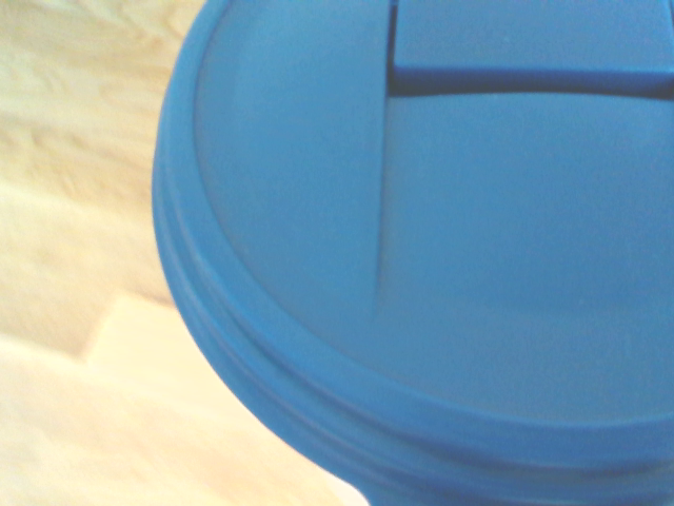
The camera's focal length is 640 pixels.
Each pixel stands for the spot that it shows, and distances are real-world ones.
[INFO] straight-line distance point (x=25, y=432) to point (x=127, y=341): 7.8 cm
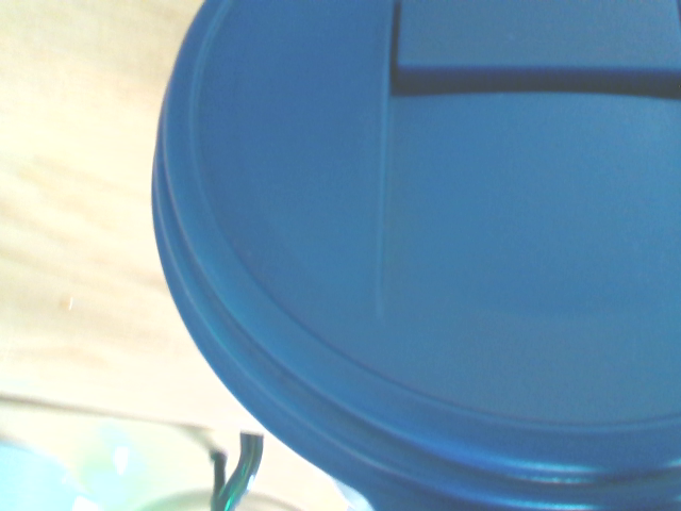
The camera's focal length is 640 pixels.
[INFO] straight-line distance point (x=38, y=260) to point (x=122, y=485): 18.9 cm
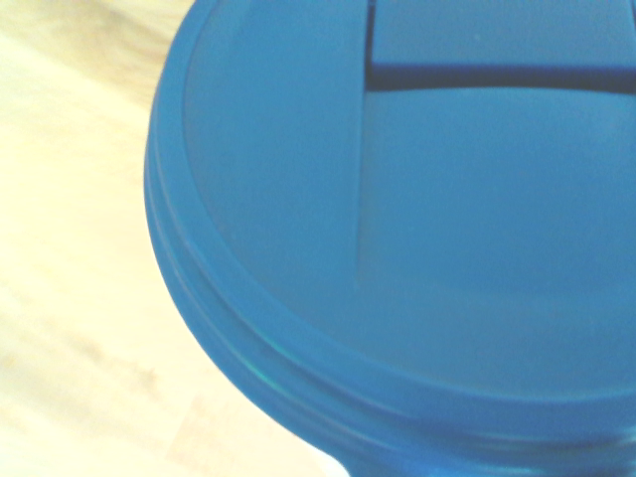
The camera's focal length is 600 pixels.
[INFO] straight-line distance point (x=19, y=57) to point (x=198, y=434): 27.6 cm
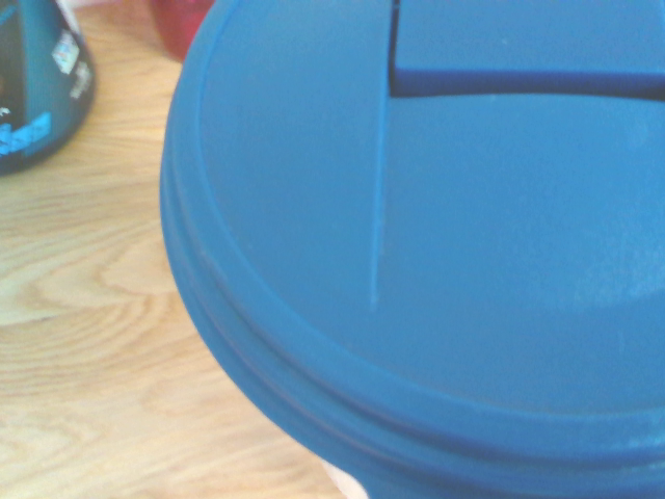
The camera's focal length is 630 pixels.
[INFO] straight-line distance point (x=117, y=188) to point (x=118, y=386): 12.3 cm
